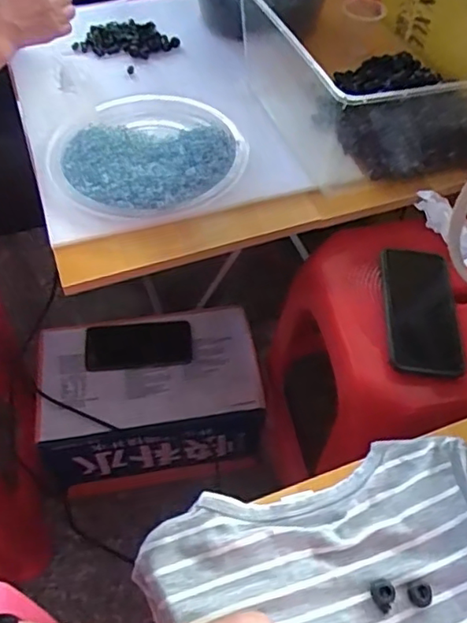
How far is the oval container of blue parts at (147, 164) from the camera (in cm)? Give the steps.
Endpoints: (50, 177), (241, 135)
Real size ≈ 24.0 cm
Size in pixels = √((241 − 50)² + (177 − 135)²) = 196 px
Focal length ≈ 590 px
Depth = focal length × real size / size in pixels = 590 × 24.0 / 196 = 72.2 cm
